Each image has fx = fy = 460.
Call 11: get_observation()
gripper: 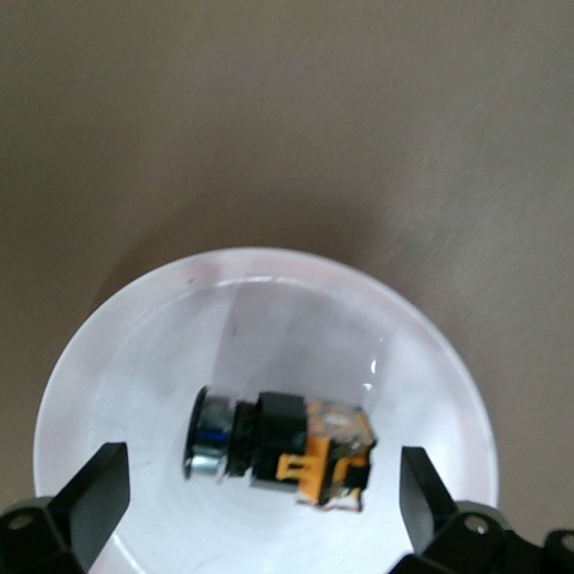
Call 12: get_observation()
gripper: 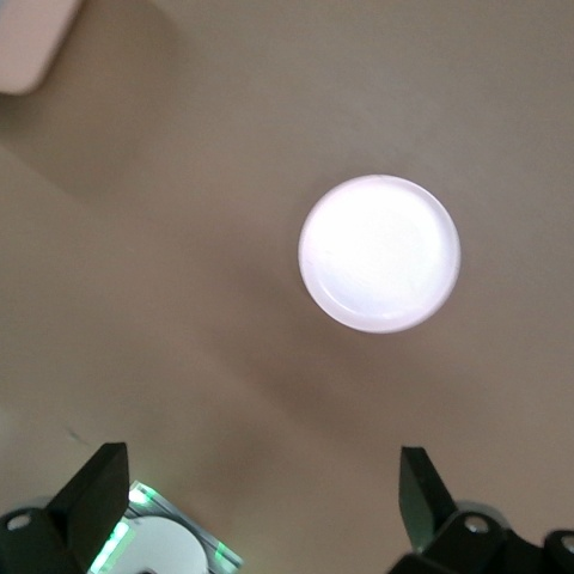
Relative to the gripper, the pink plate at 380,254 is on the right.
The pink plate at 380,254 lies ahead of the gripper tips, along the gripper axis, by 407 mm.
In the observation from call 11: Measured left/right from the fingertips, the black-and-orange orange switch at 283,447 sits 5 mm to the right.
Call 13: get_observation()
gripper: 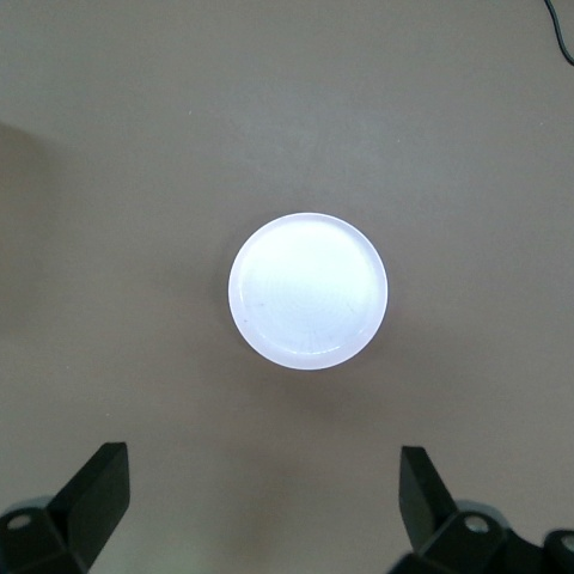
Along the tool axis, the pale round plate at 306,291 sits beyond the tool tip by 395 mm.
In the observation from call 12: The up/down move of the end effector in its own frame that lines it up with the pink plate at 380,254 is 55 mm up.
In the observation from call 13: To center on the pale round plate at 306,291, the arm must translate right.
